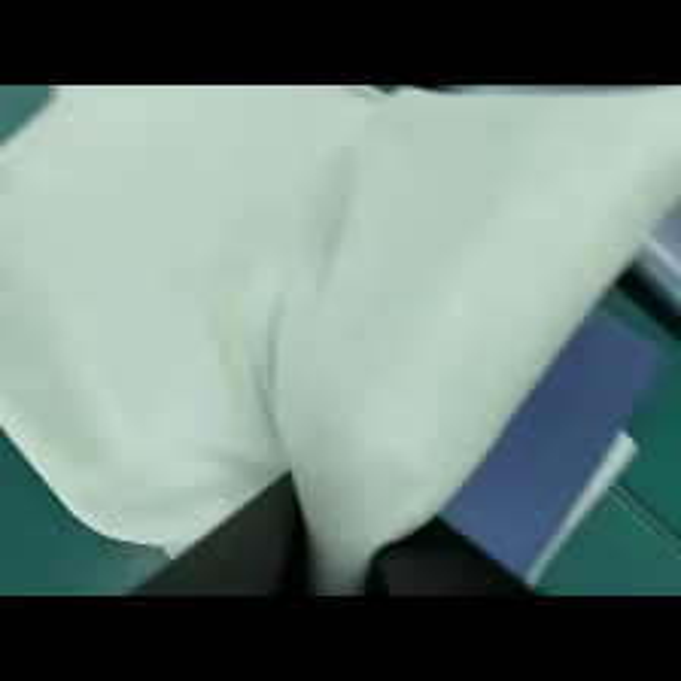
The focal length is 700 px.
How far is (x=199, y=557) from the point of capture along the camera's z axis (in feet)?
0.378

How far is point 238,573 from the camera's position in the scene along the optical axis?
112 millimetres

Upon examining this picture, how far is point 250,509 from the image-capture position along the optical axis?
135 millimetres

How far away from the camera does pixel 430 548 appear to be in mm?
124

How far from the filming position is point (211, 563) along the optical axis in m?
0.113

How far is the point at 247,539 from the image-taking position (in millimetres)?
121
